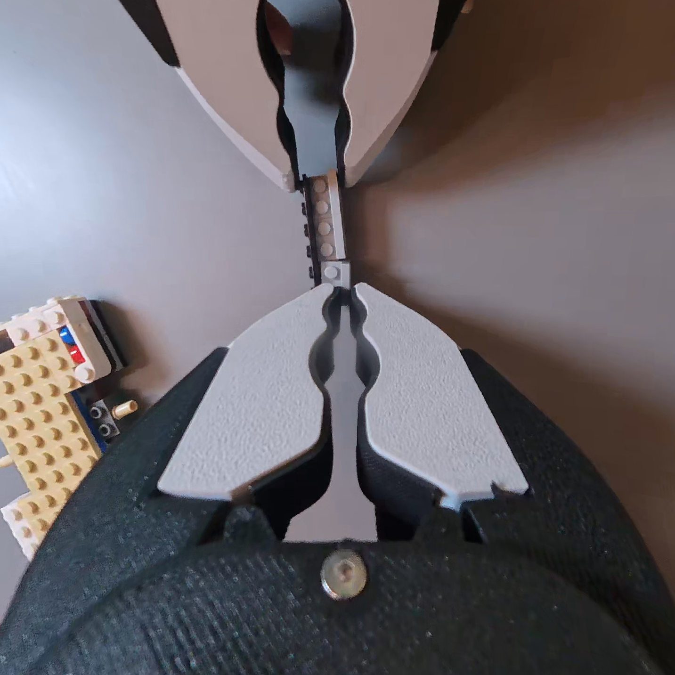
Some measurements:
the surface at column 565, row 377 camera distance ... 16 centimetres
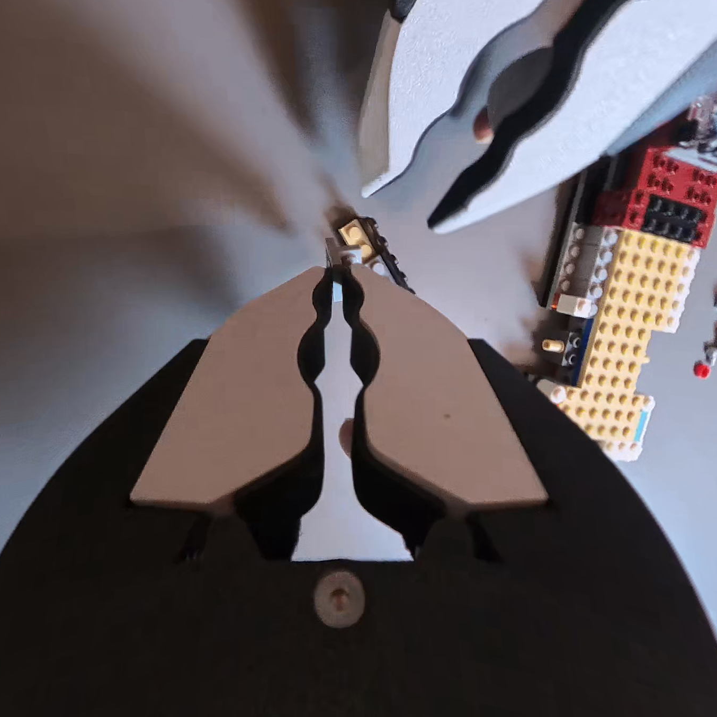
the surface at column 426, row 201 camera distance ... 17 centimetres
